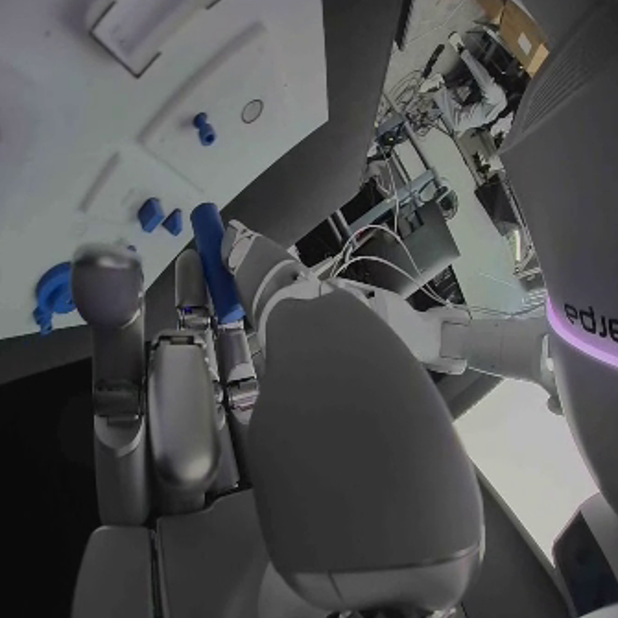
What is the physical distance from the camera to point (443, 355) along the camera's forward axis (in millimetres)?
509

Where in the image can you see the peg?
(214, 277)

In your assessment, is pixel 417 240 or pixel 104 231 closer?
pixel 104 231

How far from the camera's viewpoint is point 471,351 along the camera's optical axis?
462 mm

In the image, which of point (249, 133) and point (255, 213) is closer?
point (249, 133)

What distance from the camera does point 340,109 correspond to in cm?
28.9

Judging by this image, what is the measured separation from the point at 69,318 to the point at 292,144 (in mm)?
334

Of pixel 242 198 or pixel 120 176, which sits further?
pixel 242 198

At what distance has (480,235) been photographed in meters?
2.74

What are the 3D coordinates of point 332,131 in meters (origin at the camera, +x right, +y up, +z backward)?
(0.037, 0.203, -0.324)

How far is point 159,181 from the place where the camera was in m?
0.19

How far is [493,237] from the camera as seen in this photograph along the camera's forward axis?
2.70 m

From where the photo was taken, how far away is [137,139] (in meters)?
0.14

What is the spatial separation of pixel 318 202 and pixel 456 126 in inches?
87.48

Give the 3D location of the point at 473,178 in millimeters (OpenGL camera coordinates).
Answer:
(2041, 1326, -2596)

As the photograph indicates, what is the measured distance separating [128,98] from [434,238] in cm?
156.1

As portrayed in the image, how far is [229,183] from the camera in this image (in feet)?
0.89

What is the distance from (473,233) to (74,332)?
11.710ft
